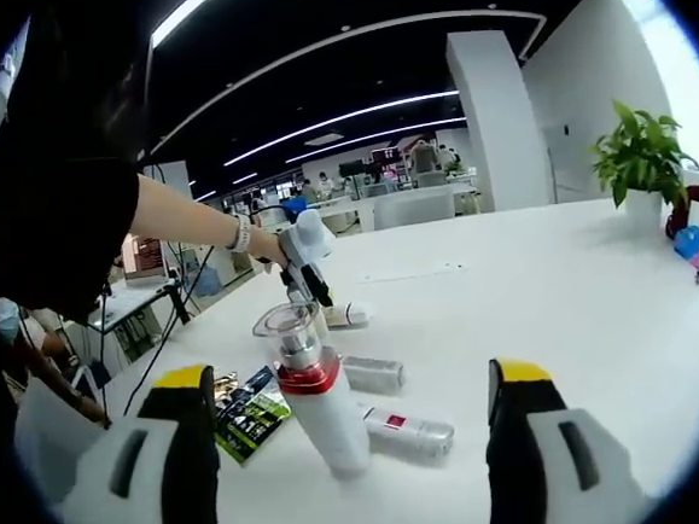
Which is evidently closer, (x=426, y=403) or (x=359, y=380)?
(x=426, y=403)

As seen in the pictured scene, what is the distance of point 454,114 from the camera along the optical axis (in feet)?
14.23

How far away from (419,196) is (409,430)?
1177 mm

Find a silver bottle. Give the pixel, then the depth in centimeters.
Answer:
(373, 373), 27.1 centimeters

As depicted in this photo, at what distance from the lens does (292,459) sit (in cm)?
19.4

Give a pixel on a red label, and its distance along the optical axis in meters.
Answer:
[395,421], 0.190 meters

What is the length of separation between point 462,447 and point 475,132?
2.82 meters

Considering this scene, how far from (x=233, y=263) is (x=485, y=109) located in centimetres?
403.9

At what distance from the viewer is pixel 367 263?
2.432 feet

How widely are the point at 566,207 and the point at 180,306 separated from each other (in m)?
1.52

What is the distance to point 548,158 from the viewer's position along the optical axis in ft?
7.37

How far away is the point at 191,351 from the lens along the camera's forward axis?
0.45 m

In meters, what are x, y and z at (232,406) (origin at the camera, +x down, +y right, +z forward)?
(0.196, -0.158, 0.277)

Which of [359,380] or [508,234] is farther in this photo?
[508,234]

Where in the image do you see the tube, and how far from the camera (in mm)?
(344,315), 424 mm

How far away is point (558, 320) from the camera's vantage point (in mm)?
265

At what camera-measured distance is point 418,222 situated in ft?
4.06

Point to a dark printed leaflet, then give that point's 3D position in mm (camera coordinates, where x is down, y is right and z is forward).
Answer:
(251, 412), at (190, -123, 264)

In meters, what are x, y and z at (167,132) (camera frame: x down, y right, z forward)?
(-1.944, -2.791, 2.761)

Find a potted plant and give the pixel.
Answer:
(642,157)

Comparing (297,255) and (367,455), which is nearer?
(367,455)

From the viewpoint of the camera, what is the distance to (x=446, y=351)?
0.30 m
